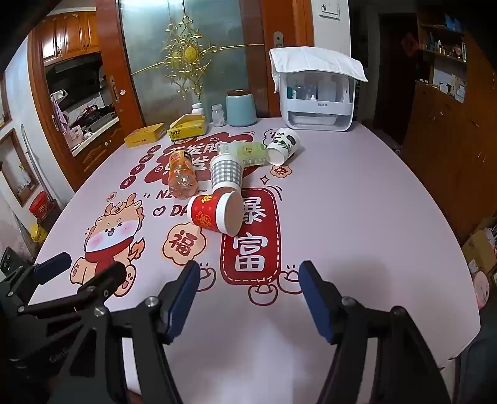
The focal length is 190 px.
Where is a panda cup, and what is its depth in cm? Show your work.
Pixel: (283, 146)
Opposite edges: (272, 137), (291, 156)
Size in pixels = √((291 − 272)² + (156 − 137)²) = 27 px
Actual size ≈ 6.4 cm
Distance = focal length × actual size / size in pixels = 190 × 6.4 / 27 = 45.0 cm
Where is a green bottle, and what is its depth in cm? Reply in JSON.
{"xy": [248, 152], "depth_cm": 41.3}
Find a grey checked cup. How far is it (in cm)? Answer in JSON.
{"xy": [226, 172], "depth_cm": 34.3}
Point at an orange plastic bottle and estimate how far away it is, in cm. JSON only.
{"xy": [182, 177], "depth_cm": 35.7}
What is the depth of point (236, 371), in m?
0.170
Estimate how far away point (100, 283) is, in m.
0.096
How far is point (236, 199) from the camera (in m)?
0.296
